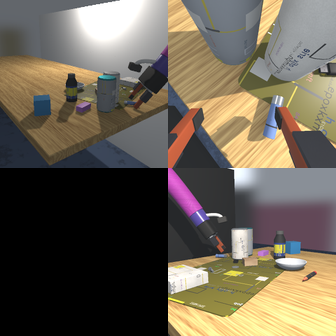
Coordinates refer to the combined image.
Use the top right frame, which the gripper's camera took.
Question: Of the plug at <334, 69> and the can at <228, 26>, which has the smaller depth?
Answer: can

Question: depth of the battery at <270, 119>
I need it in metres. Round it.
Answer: 0.12

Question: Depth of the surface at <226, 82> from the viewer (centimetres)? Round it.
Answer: 15

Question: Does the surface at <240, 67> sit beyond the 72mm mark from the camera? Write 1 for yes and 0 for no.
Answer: 1

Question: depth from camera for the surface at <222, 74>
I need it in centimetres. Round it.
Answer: 15

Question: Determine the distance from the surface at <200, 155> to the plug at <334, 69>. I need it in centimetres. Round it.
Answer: 77

